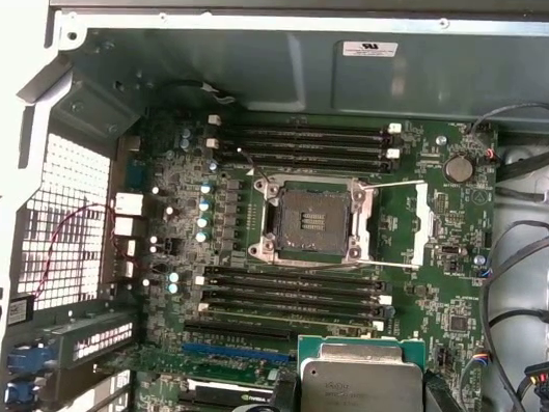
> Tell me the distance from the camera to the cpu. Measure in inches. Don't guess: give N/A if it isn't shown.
~5.7 in.
